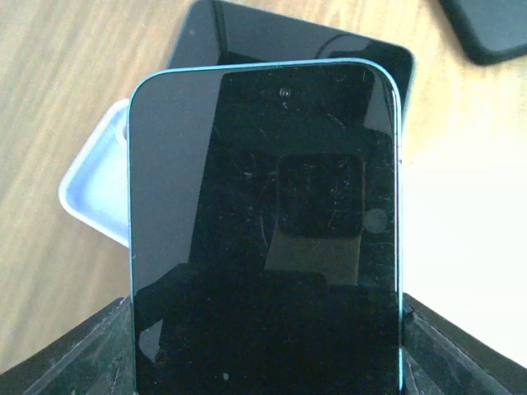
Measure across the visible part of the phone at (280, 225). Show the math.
Actual size ≈ 6.6 cm
Edges: (131, 227), (399, 225)
Apparent size = √((399 - 131)² + (227 - 225)²) = 268 px
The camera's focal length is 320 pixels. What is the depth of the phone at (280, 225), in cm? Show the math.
Depth = focal length · actual size / apparent size = 320 · 6.6 / 268 = 7.9 cm
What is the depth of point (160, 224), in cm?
8.1
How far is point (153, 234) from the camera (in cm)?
8.1
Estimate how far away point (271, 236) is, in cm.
7.6
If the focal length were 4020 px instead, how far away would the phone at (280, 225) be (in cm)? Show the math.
Depth = focal length · actual size / apparent size = 4020 · 6.6 / 268 = 99.0 cm
